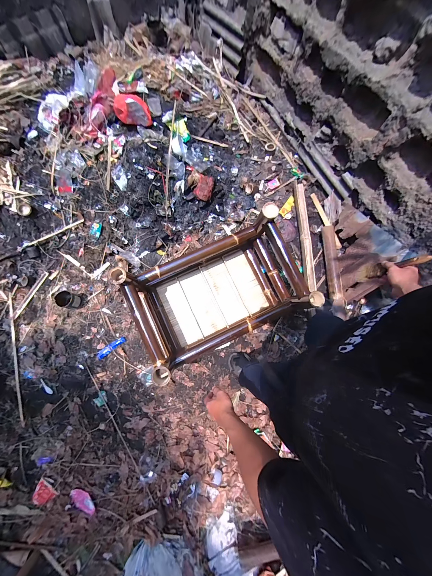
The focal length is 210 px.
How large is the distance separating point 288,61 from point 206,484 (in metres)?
2.74

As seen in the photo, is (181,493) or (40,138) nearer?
(181,493)

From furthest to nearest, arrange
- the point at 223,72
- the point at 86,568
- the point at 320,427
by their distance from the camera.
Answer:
1. the point at 223,72
2. the point at 86,568
3. the point at 320,427

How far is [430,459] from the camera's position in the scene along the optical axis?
124 millimetres

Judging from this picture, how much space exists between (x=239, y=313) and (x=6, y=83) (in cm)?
258.5

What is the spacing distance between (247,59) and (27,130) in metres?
1.78

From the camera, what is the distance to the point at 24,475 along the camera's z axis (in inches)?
49.38

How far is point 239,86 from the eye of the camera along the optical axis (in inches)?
67.42

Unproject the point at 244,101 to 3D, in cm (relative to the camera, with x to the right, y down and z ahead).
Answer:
(22.6, -149.7, 170.4)

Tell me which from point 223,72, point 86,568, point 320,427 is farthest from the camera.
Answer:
point 223,72

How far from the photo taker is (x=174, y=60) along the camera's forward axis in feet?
5.94

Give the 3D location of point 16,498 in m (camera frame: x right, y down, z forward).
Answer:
(-1.262, 1.337, 1.272)

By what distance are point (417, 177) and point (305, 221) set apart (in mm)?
570

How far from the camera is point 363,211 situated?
133.6cm

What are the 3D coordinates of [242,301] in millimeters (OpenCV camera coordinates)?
(169, 92, 1364)

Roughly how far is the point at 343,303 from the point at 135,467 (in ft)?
5.50

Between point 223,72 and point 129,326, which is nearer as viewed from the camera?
point 129,326

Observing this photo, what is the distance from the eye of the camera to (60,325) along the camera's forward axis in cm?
131.1

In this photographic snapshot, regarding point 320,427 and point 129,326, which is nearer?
point 320,427

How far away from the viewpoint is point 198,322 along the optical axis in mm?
1328

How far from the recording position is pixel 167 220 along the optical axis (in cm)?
140.6

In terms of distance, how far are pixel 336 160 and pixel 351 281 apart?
0.79m

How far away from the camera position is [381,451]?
140 mm
